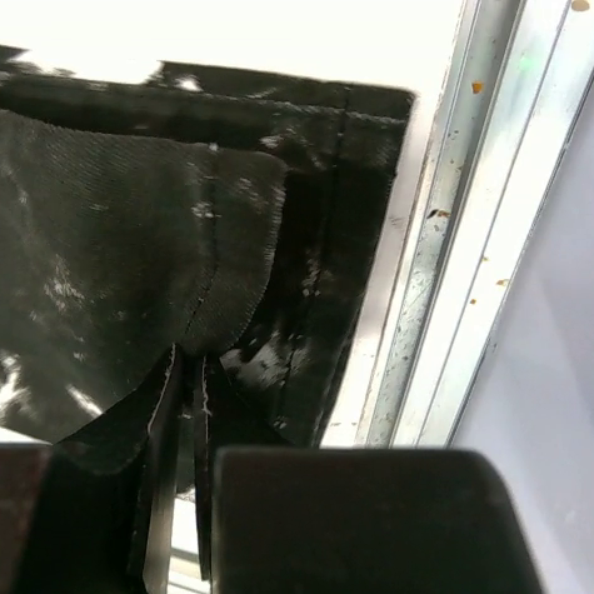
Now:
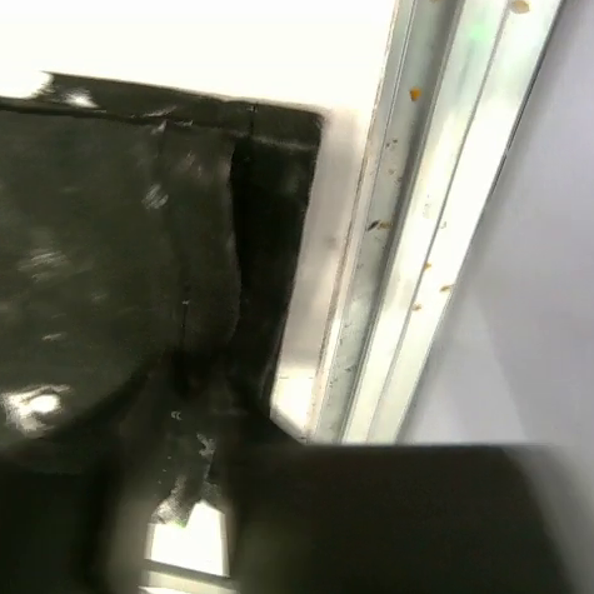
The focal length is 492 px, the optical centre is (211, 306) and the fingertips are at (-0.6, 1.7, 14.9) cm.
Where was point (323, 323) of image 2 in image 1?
[386, 305]
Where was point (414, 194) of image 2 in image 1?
[474, 183]
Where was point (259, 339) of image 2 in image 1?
[336, 314]
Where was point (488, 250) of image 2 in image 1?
[545, 245]
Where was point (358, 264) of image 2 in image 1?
[418, 251]
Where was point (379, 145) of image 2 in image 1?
[441, 134]
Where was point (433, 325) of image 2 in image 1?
[489, 320]
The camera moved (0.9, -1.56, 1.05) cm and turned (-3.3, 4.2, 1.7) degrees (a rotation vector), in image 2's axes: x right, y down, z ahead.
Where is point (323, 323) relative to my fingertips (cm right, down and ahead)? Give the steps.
Match in image 1: (386, 305)
Lens distortion: small
Without the rotation = (386, 305) rotated by (3.3, -4.2, -1.7) degrees = (346, 272)
Parallax in y = 272 - 323 = -51 px
Pixels from centre = 272 - 306 = -34 px
Depth = (focal length * move down - pixels from centre * move ahead) / parallax = (492 * (-1.56) - (-34) * 1.05) / (-51) = (-767.52 - (-35.7)) / (-51) = -731.82 / (-51) = 14.3 cm
Right of the camera = (x - centre x) * depth / focal length = (323 - 211) * 14.3 / 492 = 3.3 cm
Down from the camera = (y - centre y) * depth / focal length = (323 - 306) * 14.3 / 492 = 0.5 cm
From the fingertips = (right, down, depth) - fingertips = (3.3, 0.5, 14.3) - (-0.6, 1.7, 14.9) = (3.9, -1.2, -0.6) cm
Between the fingers? maybe
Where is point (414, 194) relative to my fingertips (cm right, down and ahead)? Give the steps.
Match in image 1: (474, 183)
Lens distortion: small
Without the rotation = (474, 183) rotated by (3.3, -4.2, -1.7) degrees = (429, 150)
Parallax in y = 150 - 194 = -44 px
Pixels from centre = 150 - 306 = -156 px
Depth = (focal length * move down - pixels from centre * move ahead) / parallax = (492 * (-1.56) - (-156) * 1.05) / (-44) = (-767.52 - (-163.8)) / (-44) = -603.72 / (-44) = 13.7 cm
Right of the camera = (x - centre x) * depth / focal length = (414 - 211) * 13.7 / 492 = 5.7 cm
Down from the camera = (y - centre y) * depth / focal length = (194 - 306) * 13.7 / 492 = -3.1 cm
From the fingertips = (right, down, depth) - fingertips = (5.7, -3.1, 13.7) - (-0.6, 1.7, 14.9) = (6.3, -4.8, -1.2) cm
Between the fingers? no
